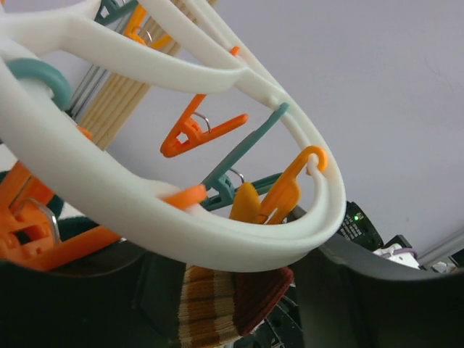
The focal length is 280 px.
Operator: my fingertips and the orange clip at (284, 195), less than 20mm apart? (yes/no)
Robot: no
